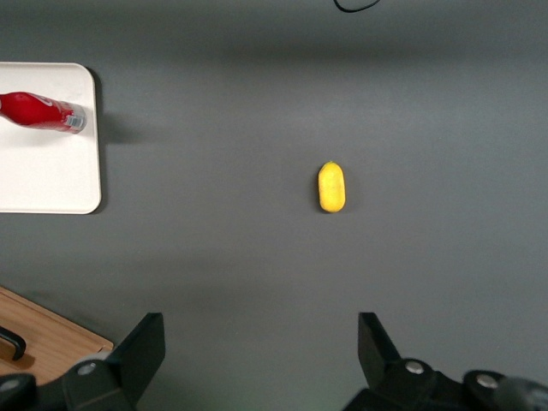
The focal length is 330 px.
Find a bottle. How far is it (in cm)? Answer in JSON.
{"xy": [31, 110], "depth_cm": 46.8}
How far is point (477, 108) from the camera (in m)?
0.580
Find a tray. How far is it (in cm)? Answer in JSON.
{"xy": [48, 166], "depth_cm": 59.9}
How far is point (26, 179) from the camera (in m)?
0.603
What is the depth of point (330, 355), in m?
0.648
